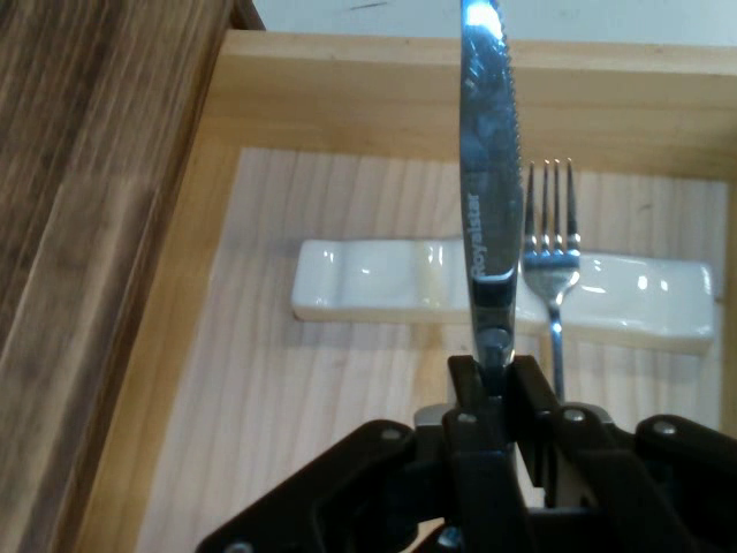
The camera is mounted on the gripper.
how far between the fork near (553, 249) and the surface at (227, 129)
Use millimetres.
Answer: That's roughly 208 millimetres.
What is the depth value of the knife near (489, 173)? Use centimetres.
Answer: That's 14 centimetres.
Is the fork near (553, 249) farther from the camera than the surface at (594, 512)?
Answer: yes
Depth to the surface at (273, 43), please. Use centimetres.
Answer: Depth: 36 centimetres.
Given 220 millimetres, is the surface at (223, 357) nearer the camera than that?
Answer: no
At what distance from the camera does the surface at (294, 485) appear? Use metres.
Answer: Roughly 0.12 metres.
